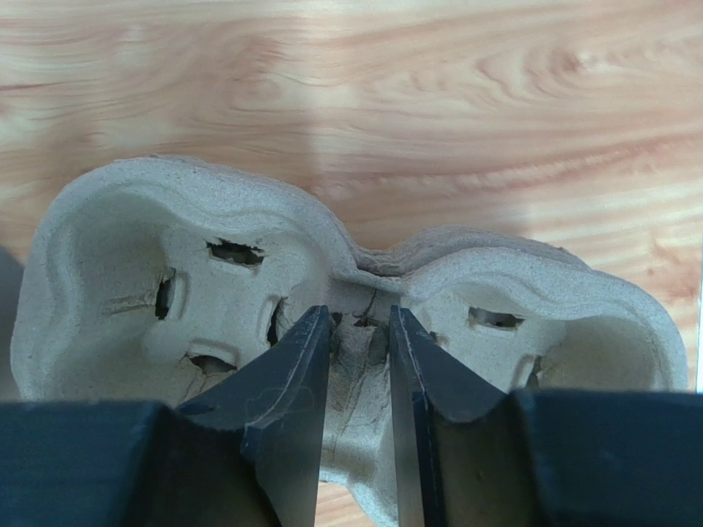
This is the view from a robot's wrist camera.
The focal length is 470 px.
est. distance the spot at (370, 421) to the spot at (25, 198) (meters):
0.17
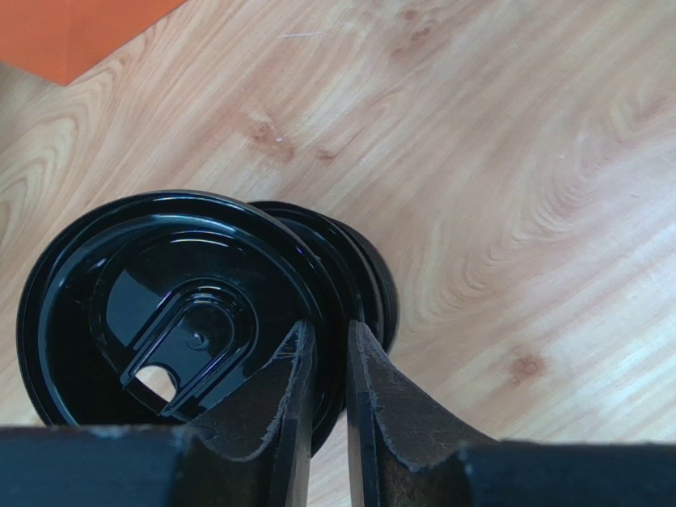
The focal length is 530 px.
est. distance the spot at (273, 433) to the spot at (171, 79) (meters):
0.26
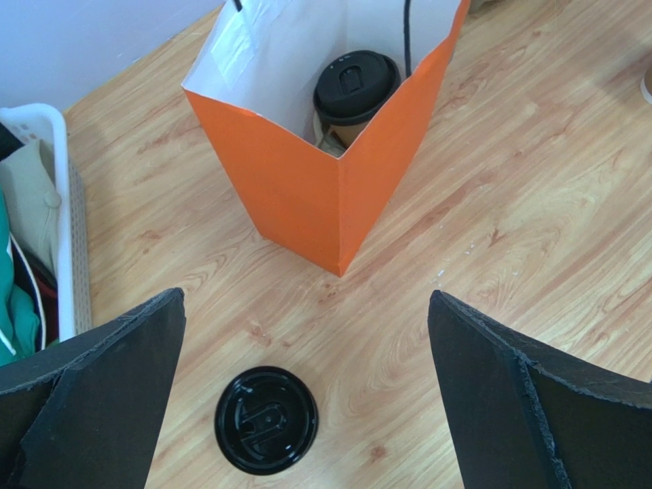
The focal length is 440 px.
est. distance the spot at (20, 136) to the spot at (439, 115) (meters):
0.49
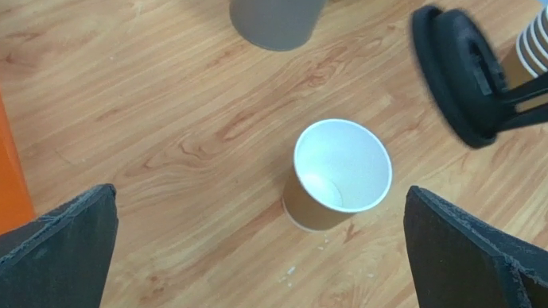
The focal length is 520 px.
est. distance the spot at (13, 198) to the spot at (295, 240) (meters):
0.25
